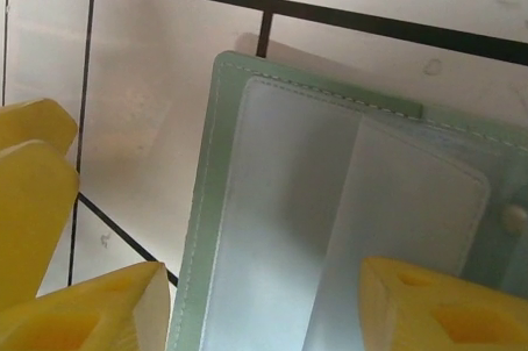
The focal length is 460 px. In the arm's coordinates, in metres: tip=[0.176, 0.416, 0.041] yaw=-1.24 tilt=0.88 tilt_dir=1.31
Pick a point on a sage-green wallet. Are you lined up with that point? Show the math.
Sage-green wallet: at (326, 173)
Going straight down, the gripper lands at: (335, 253)
Error right in the picture ≈ -0.003 m
Error up in the picture ≈ 0.019 m
Picture right, in the arm's axes = (cos(yaw), sin(yaw)) = (cos(-1.24), sin(-1.24)) = (0.325, -0.946)
Picture up, in the arm's axes = (-sin(yaw), cos(yaw)) = (0.946, 0.325)
Move = error right × picture right + error up × picture up = -0.003 × (0.325, -0.946) + 0.019 × (0.946, 0.325) = (0.017, 0.009) m
Goal = tip + move = (0.176, 0.416) + (0.017, 0.009) = (0.193, 0.425) m
Length of the move = √(0.017² + 0.009²) = 0.019 m
Lined up (within 0.02 m)? 0.019 < 0.02, so yes
